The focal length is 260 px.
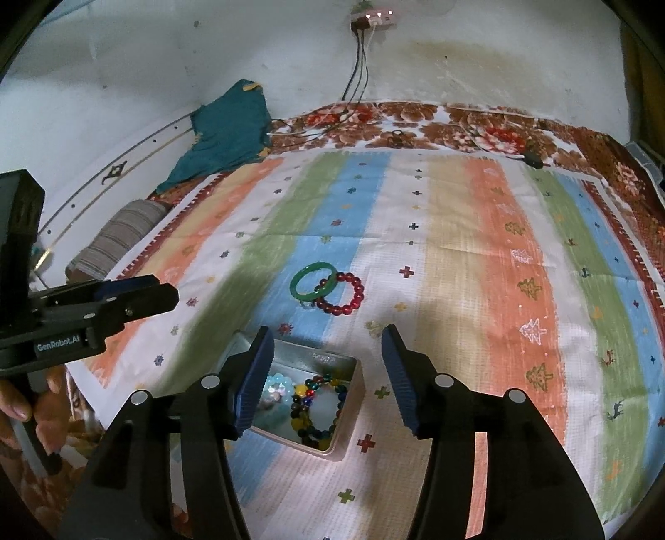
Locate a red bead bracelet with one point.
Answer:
[345,293]

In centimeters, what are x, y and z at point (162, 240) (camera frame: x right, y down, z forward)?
(-46.4, -8.4, 58.6)

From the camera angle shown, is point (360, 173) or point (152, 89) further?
point (152, 89)

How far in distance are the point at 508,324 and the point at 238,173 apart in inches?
32.30

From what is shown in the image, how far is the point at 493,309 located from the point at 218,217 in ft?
1.973

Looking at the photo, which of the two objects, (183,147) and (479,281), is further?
(183,147)

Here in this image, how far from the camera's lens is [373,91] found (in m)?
0.818

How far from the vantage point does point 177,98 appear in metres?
0.901

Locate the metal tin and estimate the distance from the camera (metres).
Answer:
[347, 432], 0.202 metres

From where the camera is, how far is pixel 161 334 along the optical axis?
35.1 cm

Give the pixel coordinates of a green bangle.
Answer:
[314, 281]

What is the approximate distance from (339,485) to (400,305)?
0.228 meters

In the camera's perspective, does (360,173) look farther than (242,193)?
No

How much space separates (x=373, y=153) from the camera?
672 mm

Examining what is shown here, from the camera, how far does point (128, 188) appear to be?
786 millimetres

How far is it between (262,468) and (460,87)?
1147 millimetres

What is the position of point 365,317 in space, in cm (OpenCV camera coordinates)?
(4.2, 5.9, 32.0)

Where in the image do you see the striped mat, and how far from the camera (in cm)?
(478, 258), 34.2 cm

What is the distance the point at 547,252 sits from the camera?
320 millimetres

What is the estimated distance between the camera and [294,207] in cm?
53.9

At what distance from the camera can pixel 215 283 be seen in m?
0.416
